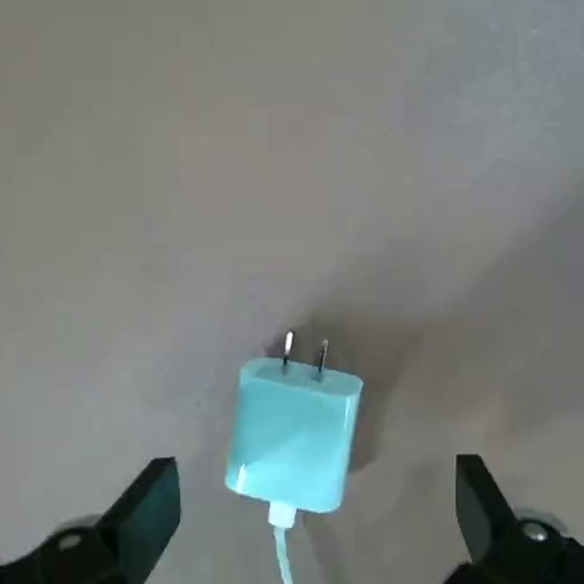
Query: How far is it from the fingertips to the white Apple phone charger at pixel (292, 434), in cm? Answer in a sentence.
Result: The gap from the gripper tips to the white Apple phone charger at pixel (292, 434) is around 1.2 centimeters.
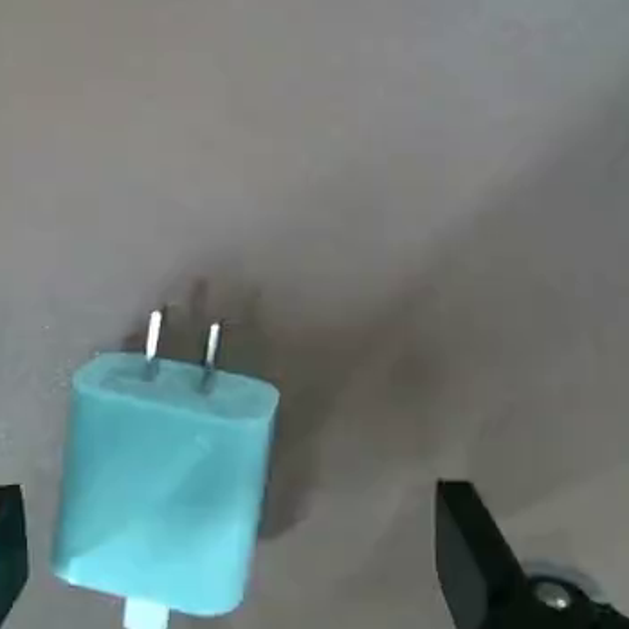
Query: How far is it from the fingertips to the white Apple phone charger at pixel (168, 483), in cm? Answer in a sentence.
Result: The gap from the gripper tips to the white Apple phone charger at pixel (168, 483) is around 2.3 centimeters.
